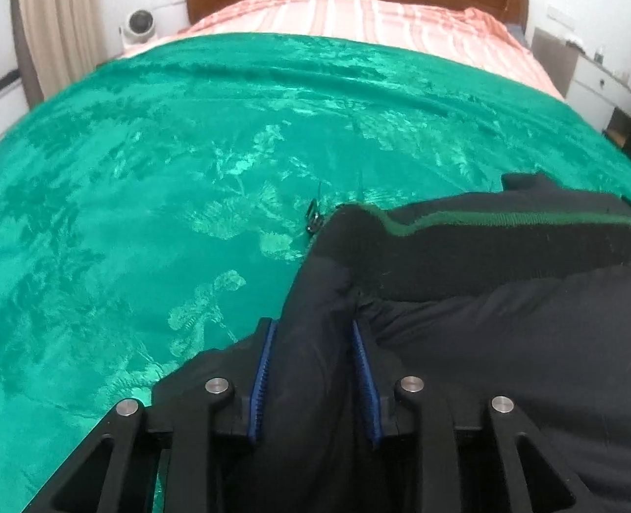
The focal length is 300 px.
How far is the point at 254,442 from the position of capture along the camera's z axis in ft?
0.215

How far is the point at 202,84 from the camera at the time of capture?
35.3 centimetres

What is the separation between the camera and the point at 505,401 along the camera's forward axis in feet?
0.209

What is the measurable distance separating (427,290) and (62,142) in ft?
1.376

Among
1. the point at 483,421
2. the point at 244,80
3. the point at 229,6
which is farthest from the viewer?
the point at 229,6

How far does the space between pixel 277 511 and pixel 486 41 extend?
5.037 ft

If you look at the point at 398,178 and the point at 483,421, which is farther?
the point at 398,178

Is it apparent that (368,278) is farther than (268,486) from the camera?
Yes

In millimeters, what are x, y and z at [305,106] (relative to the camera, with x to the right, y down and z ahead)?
(-10, -167, 306)

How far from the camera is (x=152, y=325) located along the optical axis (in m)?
0.130

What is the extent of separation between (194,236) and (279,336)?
0.096 metres

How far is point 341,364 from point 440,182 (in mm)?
193

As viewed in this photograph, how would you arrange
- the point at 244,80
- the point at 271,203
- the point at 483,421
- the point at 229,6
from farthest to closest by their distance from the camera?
the point at 229,6, the point at 244,80, the point at 271,203, the point at 483,421

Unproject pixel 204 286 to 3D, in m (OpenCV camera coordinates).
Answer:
(-0.057, 0.015, 0.148)

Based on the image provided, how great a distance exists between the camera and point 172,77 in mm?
379

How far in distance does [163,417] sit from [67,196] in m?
0.233

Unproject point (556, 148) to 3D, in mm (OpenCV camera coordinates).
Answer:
(351, -155, 313)

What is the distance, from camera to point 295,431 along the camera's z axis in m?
0.076

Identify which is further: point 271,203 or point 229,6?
point 229,6

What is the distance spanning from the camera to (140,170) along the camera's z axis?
0.213 m

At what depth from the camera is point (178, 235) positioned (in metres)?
0.169

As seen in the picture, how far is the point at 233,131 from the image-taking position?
261 mm

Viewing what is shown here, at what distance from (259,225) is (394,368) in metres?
0.122
